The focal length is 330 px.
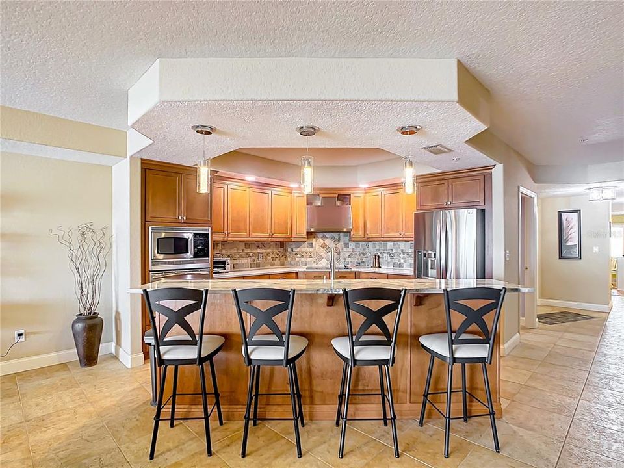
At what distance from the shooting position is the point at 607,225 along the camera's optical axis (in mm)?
6234

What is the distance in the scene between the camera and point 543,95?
8.96ft

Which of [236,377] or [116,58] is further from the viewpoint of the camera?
[236,377]

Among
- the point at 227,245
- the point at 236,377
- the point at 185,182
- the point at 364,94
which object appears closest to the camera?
the point at 364,94

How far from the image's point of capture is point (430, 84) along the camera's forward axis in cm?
217

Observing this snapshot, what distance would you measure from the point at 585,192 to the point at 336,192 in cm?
471

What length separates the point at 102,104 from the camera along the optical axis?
296 cm

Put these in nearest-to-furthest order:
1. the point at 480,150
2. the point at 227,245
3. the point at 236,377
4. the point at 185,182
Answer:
1. the point at 236,377
2. the point at 480,150
3. the point at 185,182
4. the point at 227,245

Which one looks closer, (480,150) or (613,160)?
(480,150)

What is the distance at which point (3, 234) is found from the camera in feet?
11.1

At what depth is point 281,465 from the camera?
2018 mm

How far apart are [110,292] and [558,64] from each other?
4.87m

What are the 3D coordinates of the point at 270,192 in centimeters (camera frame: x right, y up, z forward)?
(-67, 67, 528)

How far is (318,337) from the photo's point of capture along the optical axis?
259cm

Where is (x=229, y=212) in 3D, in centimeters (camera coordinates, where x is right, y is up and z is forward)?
(-119, 32, 474)

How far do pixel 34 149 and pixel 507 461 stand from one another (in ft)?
15.7

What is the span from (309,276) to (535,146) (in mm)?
3676

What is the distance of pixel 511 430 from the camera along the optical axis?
2.39 metres

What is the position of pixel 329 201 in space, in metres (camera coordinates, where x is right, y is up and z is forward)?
(0.31, 0.55, 5.61)

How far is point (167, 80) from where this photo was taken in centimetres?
217

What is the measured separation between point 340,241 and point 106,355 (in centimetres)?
390

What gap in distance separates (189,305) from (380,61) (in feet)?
6.78
